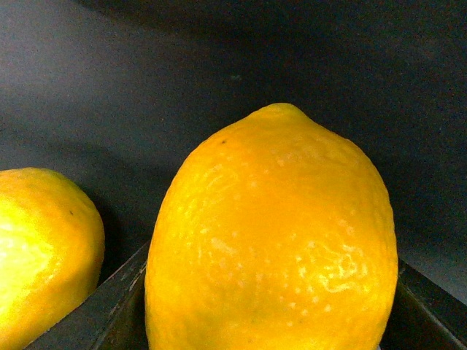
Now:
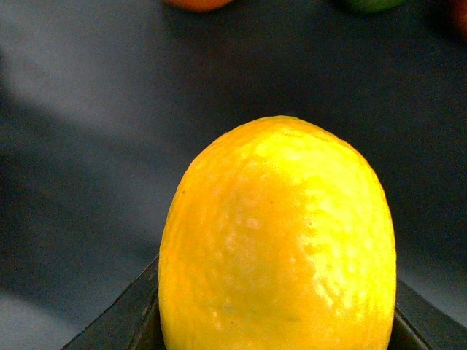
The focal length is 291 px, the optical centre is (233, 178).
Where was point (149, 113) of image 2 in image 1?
[49, 112]
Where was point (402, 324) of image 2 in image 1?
on the gripper
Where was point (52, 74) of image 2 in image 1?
out of view
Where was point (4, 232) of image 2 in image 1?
out of view
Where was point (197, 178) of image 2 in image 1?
moved
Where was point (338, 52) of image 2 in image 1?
out of view
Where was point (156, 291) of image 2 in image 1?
on the gripper
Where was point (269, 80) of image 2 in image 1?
[205, 36]
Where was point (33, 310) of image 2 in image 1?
out of view
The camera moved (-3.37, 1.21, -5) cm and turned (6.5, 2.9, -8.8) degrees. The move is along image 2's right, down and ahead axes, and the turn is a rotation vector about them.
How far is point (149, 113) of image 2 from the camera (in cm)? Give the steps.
Match in image 1: (49, 112)
Lens distortion: small
Without the rotation = (49, 112) rotated by (-6.5, -2.9, 8.8) degrees = (43, 116)
Shift in x = 43 - 149 = -106 px
Pixels from centre = 43 - 233 = -190 px
Depth = (focal length × move right - pixels from centre × move ahead) / shift = (291 × (-3.37) - (-190) × (-5)) / (-106) = (-980.67 - 950) / (-106) = -1930.67 / (-106) = 18.2 cm
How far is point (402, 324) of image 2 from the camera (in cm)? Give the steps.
Match in image 1: it moves with the camera, so can't triangulate
Estimated depth ≈ 7.1 cm
